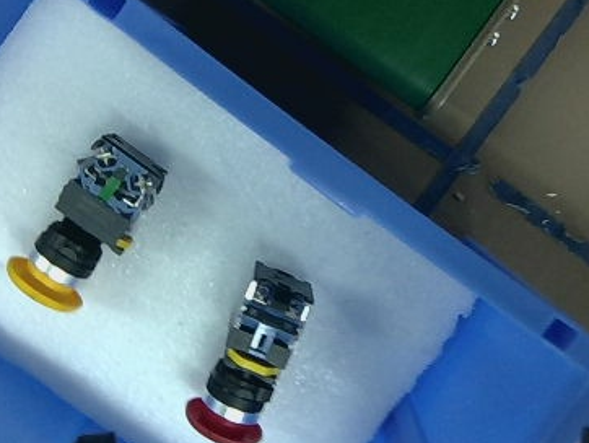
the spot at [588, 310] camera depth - 41 cm
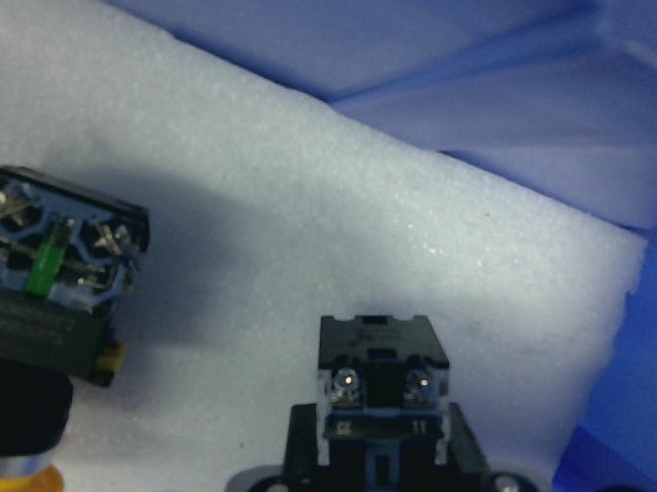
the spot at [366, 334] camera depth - 15 cm
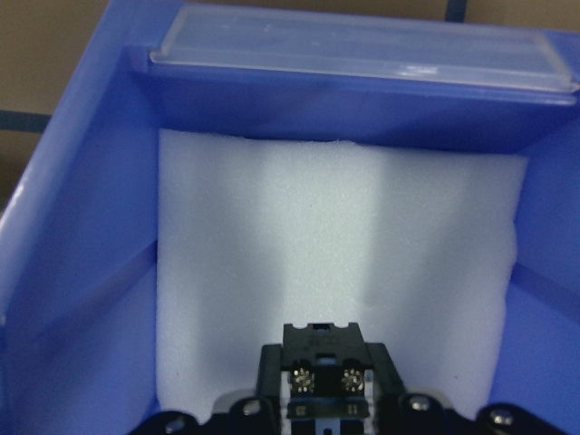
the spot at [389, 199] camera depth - 20 cm
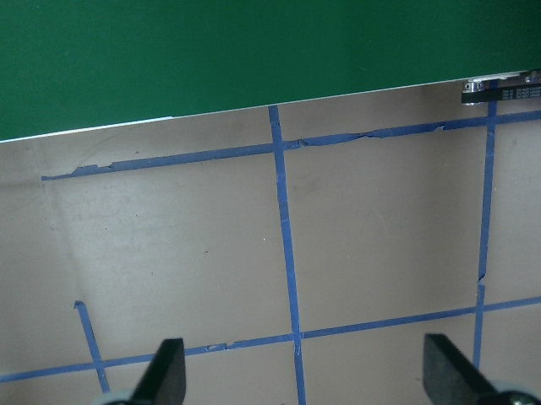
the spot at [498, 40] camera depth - 34 cm
